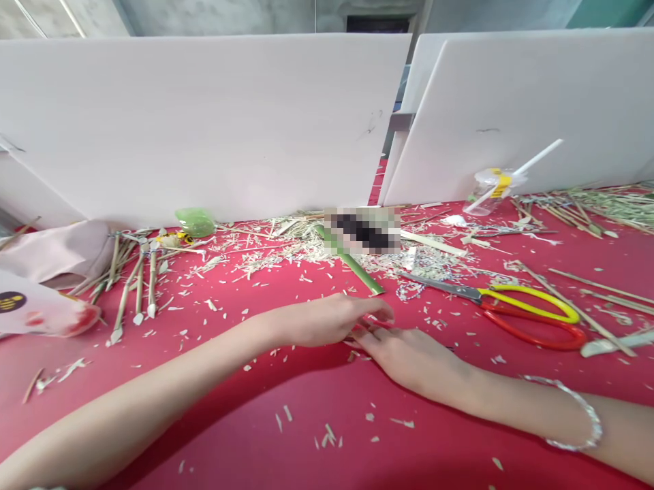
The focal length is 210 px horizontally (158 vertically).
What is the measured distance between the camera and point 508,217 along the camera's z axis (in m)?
0.57

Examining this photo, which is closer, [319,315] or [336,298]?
[319,315]

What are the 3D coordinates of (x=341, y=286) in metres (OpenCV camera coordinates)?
(0.024, 0.091, 0.361)

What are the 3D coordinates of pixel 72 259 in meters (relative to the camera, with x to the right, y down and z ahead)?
(-0.437, 0.033, 0.329)

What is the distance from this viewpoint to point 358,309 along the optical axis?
0.714 feet

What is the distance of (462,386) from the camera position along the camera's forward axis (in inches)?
8.35

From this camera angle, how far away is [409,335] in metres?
0.24

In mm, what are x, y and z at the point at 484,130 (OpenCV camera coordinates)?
(318, -308, 461)

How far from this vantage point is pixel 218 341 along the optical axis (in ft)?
0.61

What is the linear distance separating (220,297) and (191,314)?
0.05 meters

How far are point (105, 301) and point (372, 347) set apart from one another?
1.376 feet

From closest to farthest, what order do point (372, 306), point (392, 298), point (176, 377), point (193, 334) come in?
point (176, 377)
point (372, 306)
point (193, 334)
point (392, 298)

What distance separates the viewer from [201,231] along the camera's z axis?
18.87 inches

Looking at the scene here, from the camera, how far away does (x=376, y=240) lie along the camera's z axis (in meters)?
0.45

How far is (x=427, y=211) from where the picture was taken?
1.953ft

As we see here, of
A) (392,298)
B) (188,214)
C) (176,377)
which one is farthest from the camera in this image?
(188,214)

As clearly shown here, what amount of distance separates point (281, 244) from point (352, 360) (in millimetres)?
302

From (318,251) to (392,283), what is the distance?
15.7 centimetres

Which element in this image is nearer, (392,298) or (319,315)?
(319,315)

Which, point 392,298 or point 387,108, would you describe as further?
point 387,108

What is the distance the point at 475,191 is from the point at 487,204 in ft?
0.18

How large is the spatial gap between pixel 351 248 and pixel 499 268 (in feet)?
0.86

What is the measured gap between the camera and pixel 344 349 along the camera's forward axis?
0.27m
